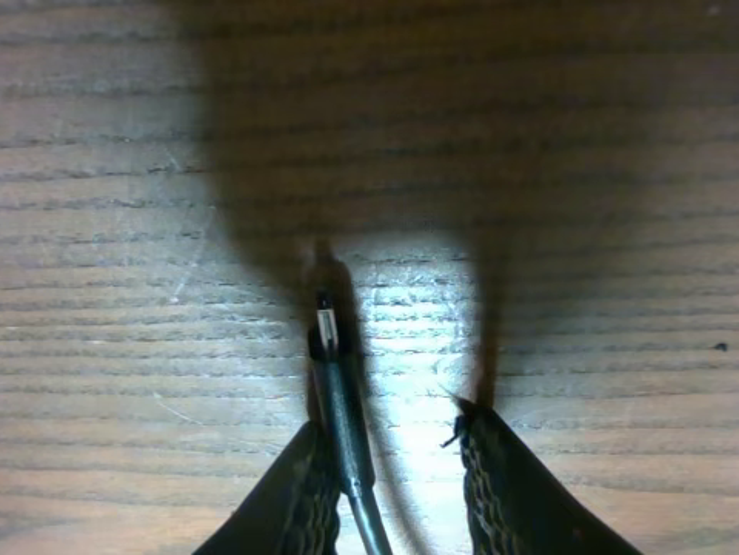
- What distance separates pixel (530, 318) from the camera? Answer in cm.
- approximately 7.8 cm
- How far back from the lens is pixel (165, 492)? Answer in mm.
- approximately 111 mm
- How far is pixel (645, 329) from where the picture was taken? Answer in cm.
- approximately 7.8 cm
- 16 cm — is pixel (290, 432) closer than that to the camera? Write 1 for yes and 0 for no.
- 1
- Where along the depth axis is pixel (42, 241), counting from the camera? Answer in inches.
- approximately 2.9 in
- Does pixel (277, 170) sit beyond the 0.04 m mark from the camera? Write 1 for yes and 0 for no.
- 1
